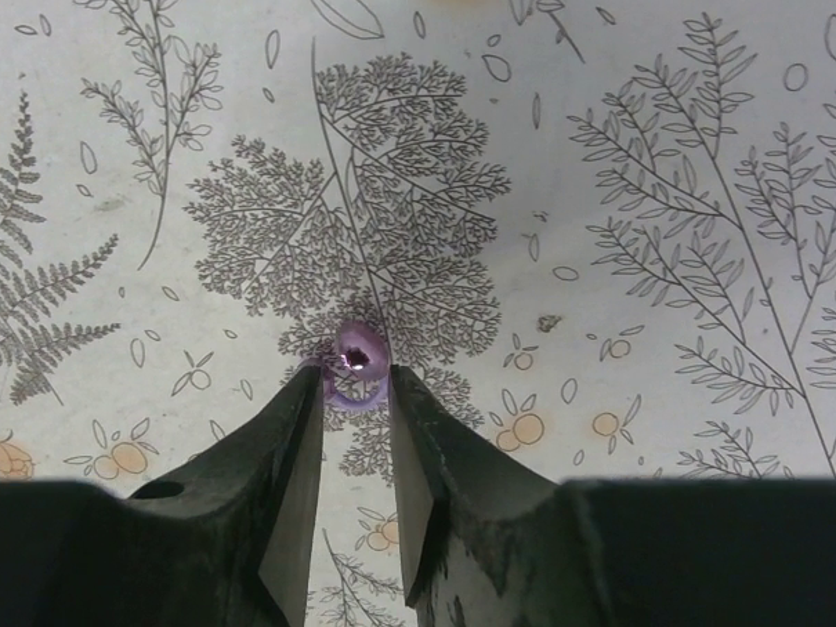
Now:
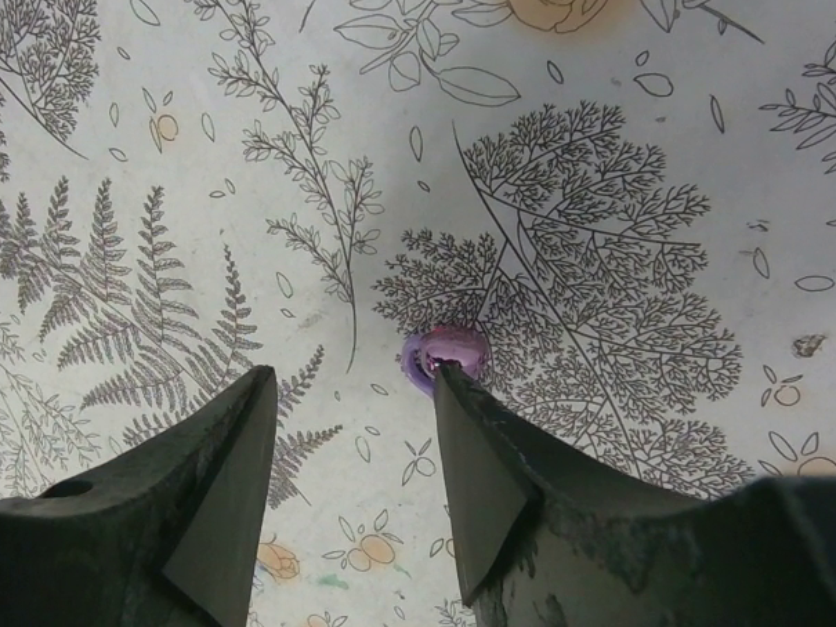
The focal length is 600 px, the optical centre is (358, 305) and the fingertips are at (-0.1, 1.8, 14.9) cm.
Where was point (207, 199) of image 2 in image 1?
[11, 32]
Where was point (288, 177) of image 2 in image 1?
[121, 38]
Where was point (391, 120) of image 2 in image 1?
[253, 16]
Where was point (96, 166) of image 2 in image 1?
out of view
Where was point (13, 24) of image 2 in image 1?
out of view
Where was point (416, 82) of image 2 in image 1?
out of view
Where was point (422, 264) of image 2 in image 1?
[246, 174]
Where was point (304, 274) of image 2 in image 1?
[114, 152]
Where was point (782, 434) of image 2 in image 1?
[512, 392]
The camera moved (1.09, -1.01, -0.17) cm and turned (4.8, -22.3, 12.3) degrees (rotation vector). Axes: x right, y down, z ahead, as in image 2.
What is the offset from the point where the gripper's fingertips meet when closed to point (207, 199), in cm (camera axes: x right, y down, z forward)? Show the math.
Same point in image 1: (11, 32)
Lens distortion: small, but there's too little parallax to triangulate reliably
Estimated depth ≈ 18.3 cm
Right of the camera = (x - centre x) * depth / focal length = (207 - 358) * 18.3 / 600 = -4.6 cm
Down from the camera = (y - centre y) * depth / focal length = (199 - 305) * 18.3 / 600 = -3.2 cm
From the fingertips = (right, down, depth) - fingertips = (-4.6, -3.2, 18.3) - (-0.1, 1.8, 14.9) = (-4.5, -5.0, 3.4) cm
Between the fingers? no
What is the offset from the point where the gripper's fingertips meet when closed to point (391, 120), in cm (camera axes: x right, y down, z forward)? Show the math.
Same point in image 1: (253, 16)
Lens distortion: small
With the camera's turn undone = (253, 16) rotated by (-4.8, 22.3, -12.3) degrees = (435, 81)
Disparity in x = 435 - 391 = 44 px
Pixels from centre = 435 - 358 = 77 px
Depth = (focal length * move right - pixels from centre * move ahead) / disparity = (600 * 1.09 - 77 * (-0.17)) / 44 = (654 - (-13.09)) / 44 = 667.09 / 44 = 15.2 cm
Right of the camera = (x - centre x) * depth / focal length = (391 - 358) * 15.2 / 600 = 0.8 cm
Down from the camera = (y - centre y) * depth / focal length = (120 - 305) * 15.2 / 600 = -4.7 cm
From the fingertips = (right, down, depth) - fingertips = (0.8, -4.7, 15.2) - (-0.1, 1.8, 14.9) = (0.9, -6.5, 0.3) cm
Between the fingers? no
